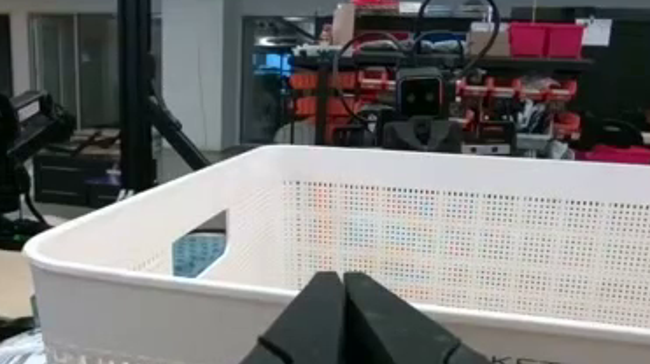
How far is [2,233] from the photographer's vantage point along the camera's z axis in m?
0.80

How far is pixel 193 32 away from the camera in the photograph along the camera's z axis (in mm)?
5102

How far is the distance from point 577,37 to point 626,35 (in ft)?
7.27

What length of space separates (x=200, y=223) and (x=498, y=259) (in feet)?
0.72

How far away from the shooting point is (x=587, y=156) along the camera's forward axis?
2163 millimetres

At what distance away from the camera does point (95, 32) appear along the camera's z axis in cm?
497.3

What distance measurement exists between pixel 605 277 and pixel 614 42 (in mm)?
4083

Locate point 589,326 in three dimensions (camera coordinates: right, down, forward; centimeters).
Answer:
(5.3, 2.9, 11.7)

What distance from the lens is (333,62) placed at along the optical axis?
248.2 centimetres

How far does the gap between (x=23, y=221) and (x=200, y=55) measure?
4.51 meters

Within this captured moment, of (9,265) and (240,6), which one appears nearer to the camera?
(9,265)

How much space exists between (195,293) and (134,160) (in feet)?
2.19

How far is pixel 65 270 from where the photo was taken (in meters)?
0.13

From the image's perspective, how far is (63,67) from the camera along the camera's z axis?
16.393 ft

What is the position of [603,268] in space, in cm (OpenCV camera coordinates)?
(18.2, 5.8, 38.4)

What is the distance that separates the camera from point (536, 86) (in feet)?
6.85

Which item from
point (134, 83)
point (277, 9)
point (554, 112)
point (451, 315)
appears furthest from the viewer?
point (277, 9)

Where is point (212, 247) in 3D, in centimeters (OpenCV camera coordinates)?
(-6.0, 3.5, 29.6)

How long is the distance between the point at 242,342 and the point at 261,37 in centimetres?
523.1

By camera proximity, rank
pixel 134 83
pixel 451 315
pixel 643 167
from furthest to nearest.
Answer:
pixel 134 83, pixel 643 167, pixel 451 315

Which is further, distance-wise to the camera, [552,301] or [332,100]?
[332,100]

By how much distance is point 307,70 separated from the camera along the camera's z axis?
2.60 metres

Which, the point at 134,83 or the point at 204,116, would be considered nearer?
the point at 134,83
